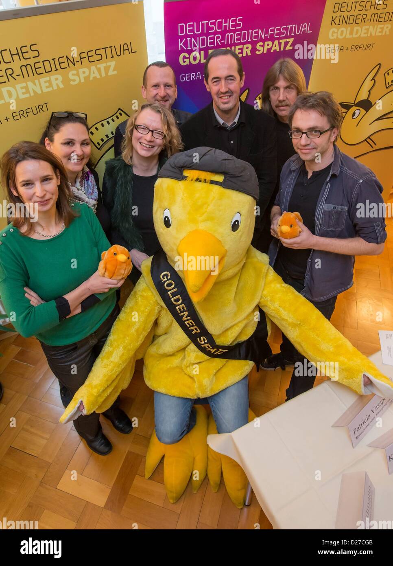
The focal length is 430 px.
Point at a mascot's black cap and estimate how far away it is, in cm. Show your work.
Location: (214, 165)
Edge pixels: (168, 159), (256, 178)
Size in the image = sqrt((256 - 168)^2 + (178 - 159)^2) = 90 px
Physical size: about 30.1 cm
Depth = focal length * physical size / size in the image = 430 * 30.1 / 90 = 143.8 cm
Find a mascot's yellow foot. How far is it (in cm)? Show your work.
Location: (228, 468)
Edge pixels: (211, 414), (238, 508)
Size in the image = sqrt((238 - 211)^2 + (508 - 414)^2) = 98 px
Physical size: about 43.3 cm
Depth = focal length * physical size / size in the image = 430 * 43.3 / 98 = 190.0 cm
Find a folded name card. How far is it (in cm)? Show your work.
Location: (355, 500)
Edge pixels: (350, 528), (359, 471)
Size in the image = sqrt((359 - 350)^2 + (528 - 471)^2) = 58 px
Physical size: about 18.2 cm
Depth = focal length * physical size / size in the image = 430 * 18.2 / 58 = 134.9 cm
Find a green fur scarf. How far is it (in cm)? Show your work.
Location: (123, 200)
Edge pixels: (118, 156), (128, 248)
Size in the image = sqrt((128 - 118)^2 + (248 - 156)^2) = 93 px
Physical size: about 42.2 cm
Depth = focal length * physical size / size in the image = 430 * 42.2 / 93 = 195.1 cm
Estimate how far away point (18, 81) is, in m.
1.897
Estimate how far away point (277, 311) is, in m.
1.671
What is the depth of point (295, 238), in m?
1.667
